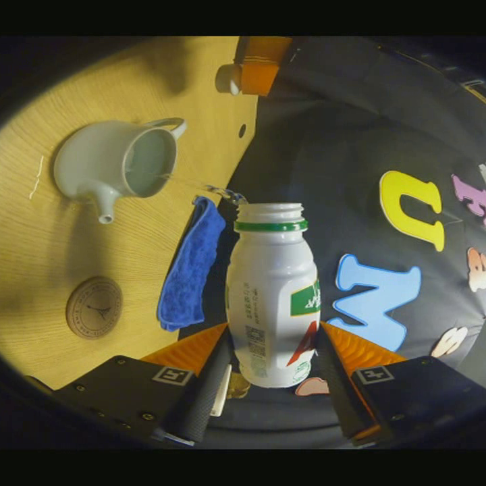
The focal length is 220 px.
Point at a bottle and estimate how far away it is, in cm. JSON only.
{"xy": [273, 284], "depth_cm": 10.5}
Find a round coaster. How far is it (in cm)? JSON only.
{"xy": [96, 298], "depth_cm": 16.4}
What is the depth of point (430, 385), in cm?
5.5
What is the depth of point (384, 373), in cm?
7.2
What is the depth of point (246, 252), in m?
0.109
